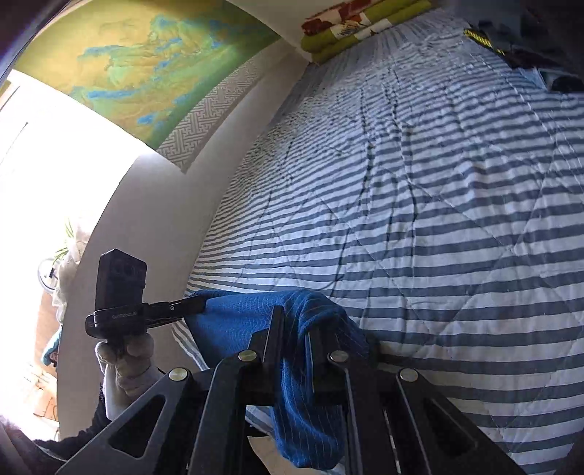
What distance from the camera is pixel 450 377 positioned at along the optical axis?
0.13 m

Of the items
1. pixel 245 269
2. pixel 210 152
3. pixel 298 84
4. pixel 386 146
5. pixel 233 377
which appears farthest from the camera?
pixel 298 84

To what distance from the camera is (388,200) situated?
0.26 meters

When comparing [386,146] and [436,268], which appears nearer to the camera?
[436,268]

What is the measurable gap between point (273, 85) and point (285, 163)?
0.98m

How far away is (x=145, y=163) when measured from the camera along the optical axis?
27.17 inches

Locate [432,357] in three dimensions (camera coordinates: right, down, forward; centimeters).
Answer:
(11.5, 8.5, 14.6)

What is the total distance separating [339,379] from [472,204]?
0.699 ft

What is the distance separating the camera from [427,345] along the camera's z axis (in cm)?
15.5

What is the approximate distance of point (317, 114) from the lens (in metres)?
0.58

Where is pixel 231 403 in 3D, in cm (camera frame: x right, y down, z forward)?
(-1.7, 4.1, 5.1)

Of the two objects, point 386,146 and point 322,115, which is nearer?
point 386,146

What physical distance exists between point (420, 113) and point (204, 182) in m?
0.83

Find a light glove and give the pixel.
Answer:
(126, 361)

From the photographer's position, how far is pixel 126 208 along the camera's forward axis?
0.65 m

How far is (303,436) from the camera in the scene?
9.9 cm

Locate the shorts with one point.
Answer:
(237, 322)

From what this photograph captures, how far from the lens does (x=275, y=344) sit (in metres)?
0.08

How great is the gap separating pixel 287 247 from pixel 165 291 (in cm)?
60.5
